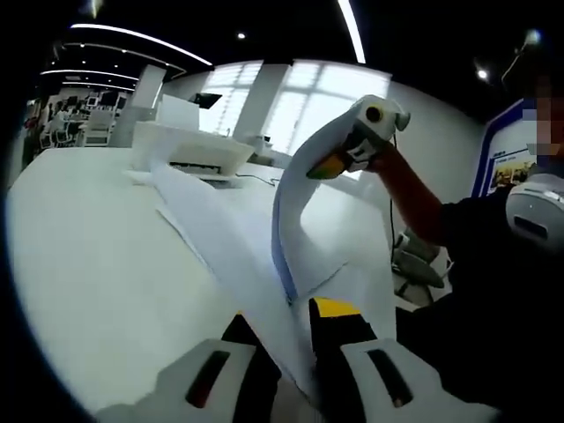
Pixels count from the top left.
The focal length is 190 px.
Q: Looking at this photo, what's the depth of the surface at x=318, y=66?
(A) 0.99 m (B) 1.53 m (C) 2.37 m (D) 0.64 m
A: C
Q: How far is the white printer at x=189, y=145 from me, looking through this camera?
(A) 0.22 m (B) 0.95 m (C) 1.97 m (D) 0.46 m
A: D
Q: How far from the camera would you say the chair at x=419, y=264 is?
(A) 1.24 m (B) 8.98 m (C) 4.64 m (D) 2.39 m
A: A
